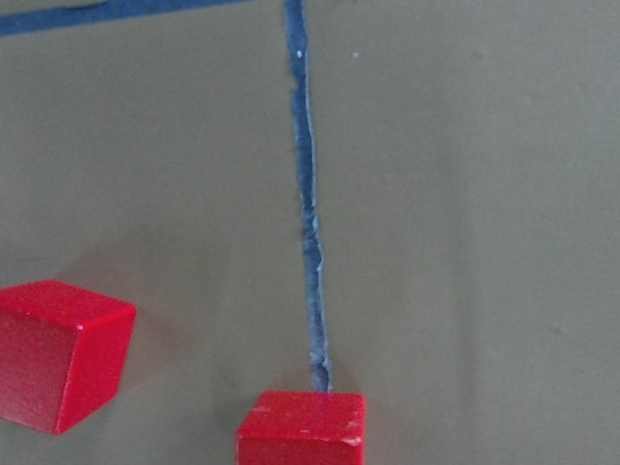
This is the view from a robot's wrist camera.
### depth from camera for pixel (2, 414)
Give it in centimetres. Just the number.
21.4

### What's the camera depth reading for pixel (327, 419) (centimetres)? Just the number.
21.3

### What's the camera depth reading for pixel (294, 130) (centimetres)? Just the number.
24.5

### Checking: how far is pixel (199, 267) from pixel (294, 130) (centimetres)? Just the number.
8.0

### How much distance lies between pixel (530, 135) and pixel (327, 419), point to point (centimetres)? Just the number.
15.1

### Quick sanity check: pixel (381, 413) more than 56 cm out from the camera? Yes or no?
no

